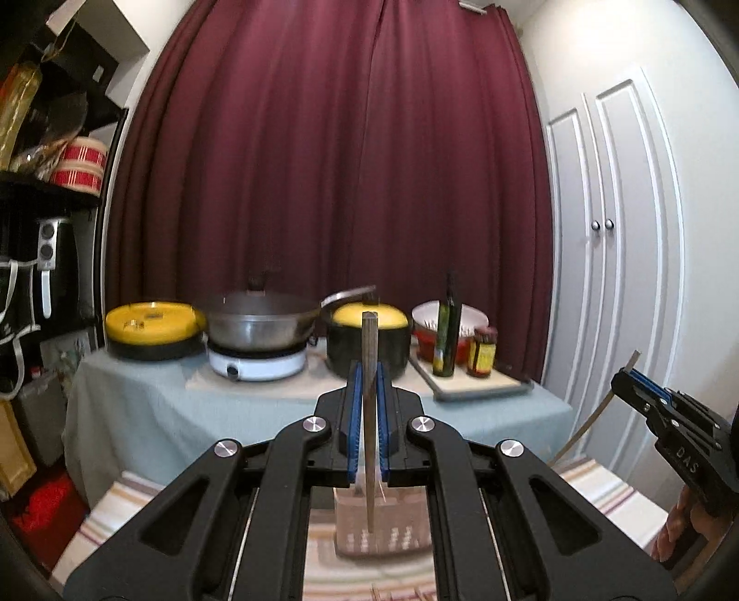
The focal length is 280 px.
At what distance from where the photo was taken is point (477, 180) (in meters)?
1.006

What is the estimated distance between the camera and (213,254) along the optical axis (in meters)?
0.915

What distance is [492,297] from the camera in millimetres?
1081

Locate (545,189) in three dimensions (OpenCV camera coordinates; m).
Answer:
(0.691, -0.430, 0.910)

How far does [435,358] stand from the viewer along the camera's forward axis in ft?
2.325

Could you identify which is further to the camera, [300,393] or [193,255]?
[193,255]

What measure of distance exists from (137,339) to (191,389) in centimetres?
17.7

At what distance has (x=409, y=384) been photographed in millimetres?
684

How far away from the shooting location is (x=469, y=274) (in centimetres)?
106.9

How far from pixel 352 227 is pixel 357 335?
0.485 m

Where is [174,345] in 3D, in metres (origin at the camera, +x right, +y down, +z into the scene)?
(-0.471, 0.111, 0.561)

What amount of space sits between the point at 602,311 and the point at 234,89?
1638mm

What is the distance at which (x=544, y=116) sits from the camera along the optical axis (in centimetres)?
98.1

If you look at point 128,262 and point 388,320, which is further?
point 128,262

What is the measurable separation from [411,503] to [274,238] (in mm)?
940

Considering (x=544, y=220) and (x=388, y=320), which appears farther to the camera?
(x=544, y=220)

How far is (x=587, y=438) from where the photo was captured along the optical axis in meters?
0.745

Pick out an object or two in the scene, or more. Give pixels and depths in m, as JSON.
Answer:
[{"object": "blue cloth", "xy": [153, 407], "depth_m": 0.443}, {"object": "yellow-lidded pan", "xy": [154, 328], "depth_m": 0.529}, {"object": "hotplate", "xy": [266, 365], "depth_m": 0.586}, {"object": "oil bottle", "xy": [446, 342], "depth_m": 0.685}, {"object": "white perforated utensil basket", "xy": [383, 527], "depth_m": 0.275}, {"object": "black pot", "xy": [396, 347], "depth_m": 0.684}]
